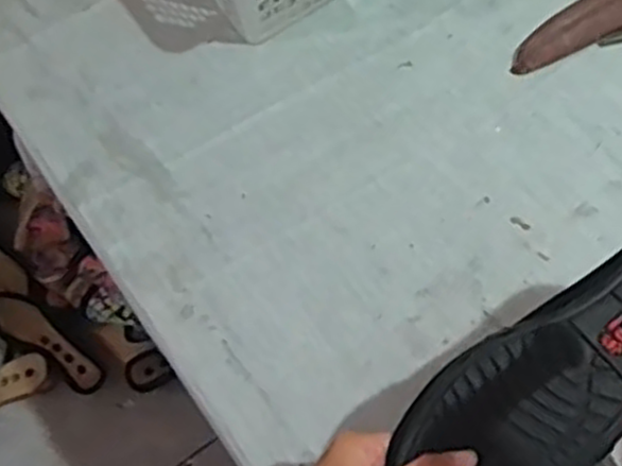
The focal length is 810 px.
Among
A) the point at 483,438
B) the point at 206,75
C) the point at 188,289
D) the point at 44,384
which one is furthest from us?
the point at 44,384

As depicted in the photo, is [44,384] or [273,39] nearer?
[273,39]

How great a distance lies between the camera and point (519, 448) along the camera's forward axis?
42.9 centimetres

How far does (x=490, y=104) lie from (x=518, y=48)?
0.202ft

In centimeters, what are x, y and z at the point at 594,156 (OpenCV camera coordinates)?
(23.8, -6.4, 67.5)

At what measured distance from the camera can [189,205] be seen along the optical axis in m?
0.67

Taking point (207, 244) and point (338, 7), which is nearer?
point (207, 244)

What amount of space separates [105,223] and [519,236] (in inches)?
13.27

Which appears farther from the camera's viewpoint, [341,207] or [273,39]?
[273,39]

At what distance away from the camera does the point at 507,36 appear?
0.72 metres

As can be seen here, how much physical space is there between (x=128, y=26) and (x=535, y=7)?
0.37m

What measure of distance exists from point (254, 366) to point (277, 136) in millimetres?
201

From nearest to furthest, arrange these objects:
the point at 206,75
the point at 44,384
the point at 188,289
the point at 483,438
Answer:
the point at 483,438, the point at 188,289, the point at 206,75, the point at 44,384

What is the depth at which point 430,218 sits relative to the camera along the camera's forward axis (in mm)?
659

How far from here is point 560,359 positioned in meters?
0.43

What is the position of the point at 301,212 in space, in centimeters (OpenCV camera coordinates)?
(-0.7, -1.7, 66.4)

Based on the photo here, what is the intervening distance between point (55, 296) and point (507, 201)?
89.2cm

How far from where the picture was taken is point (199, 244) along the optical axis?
65.1 centimetres

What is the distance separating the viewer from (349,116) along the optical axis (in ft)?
2.29

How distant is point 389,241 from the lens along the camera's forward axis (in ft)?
2.14

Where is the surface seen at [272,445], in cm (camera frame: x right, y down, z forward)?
(-2.8, 15.4, 58.8)

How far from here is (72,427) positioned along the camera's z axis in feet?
4.43

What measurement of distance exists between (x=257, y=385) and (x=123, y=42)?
34.0 centimetres
